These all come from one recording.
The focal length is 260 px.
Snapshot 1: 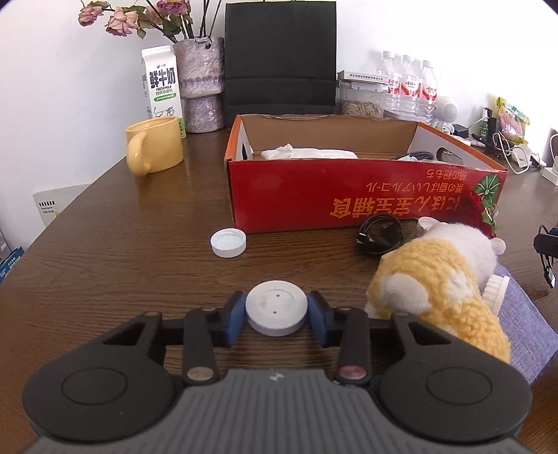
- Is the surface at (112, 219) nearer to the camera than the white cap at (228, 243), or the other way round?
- The white cap at (228, 243).
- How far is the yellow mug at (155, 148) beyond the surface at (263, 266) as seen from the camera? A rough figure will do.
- 15 cm.
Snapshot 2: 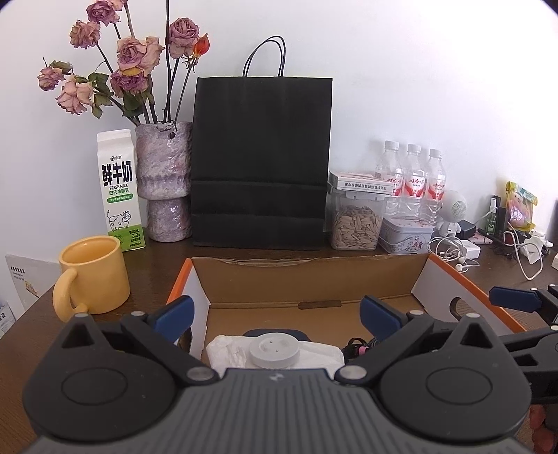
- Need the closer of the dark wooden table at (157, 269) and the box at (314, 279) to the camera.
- The box.
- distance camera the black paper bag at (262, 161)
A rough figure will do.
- 45 cm.
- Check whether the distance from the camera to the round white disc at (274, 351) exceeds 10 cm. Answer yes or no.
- Yes.
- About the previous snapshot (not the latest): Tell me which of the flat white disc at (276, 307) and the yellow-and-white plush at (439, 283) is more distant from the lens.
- The flat white disc.
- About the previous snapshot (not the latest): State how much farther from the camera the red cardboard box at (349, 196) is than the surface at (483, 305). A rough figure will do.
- 13 cm.
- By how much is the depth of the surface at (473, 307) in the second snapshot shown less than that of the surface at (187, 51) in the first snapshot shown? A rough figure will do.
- 22 cm.
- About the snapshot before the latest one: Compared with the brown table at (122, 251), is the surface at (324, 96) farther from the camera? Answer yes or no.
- Yes.
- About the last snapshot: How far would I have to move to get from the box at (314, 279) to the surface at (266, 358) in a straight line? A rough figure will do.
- 15 cm.
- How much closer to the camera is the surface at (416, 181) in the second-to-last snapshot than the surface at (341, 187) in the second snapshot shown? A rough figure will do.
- 19 cm.
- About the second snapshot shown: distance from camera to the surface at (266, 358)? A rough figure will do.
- 18 cm.
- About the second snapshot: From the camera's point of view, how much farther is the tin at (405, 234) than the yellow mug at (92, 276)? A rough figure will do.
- 22 cm.
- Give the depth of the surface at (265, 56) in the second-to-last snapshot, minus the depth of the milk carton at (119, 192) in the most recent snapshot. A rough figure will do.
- 7 cm.
